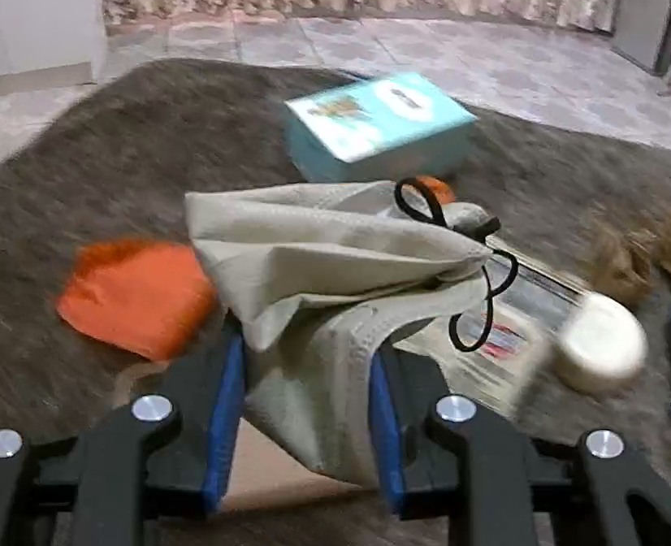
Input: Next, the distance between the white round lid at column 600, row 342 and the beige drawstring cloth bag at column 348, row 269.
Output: 7 inches
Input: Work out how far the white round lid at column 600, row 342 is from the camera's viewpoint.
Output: 9 inches
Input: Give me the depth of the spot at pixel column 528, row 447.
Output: 3 inches
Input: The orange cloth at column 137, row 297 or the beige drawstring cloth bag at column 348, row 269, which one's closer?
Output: the beige drawstring cloth bag
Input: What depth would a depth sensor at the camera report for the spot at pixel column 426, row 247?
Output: 5 inches
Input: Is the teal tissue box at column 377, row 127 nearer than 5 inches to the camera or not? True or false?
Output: false
